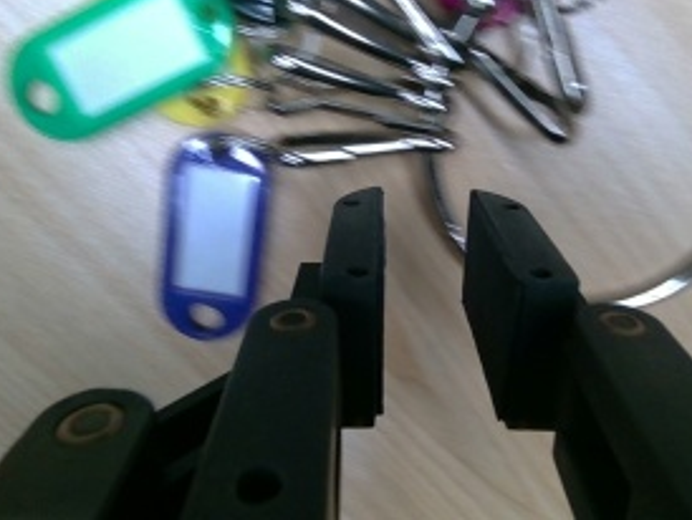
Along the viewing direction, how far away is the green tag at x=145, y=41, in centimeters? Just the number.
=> 10
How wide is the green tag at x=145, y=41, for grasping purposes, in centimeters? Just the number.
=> 2
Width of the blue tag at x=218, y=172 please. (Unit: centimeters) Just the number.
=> 2
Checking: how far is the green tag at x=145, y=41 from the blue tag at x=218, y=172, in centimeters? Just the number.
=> 3
